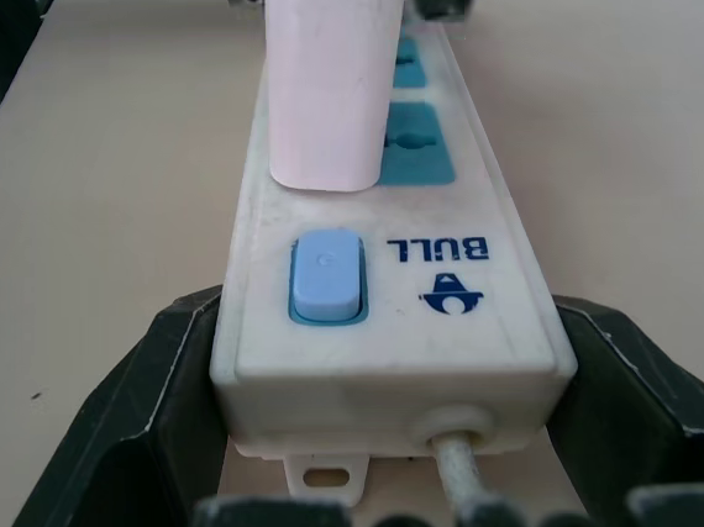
Q: Would you say the spot at pixel column 257, row 165 lies more than 22 centimetres from where the camera is? Answer yes or no.
A: No.
Q: Is the gap between the camera and the spot at pixel column 26, row 404 smaller than 5.5 centimetres? Answer yes or no.
A: No.
Q: Please report the distance between the lens and the white charger near column 327, row 72. I need it in cm. A rough figure will do. Write numbers in words.
A: Eight centimetres.
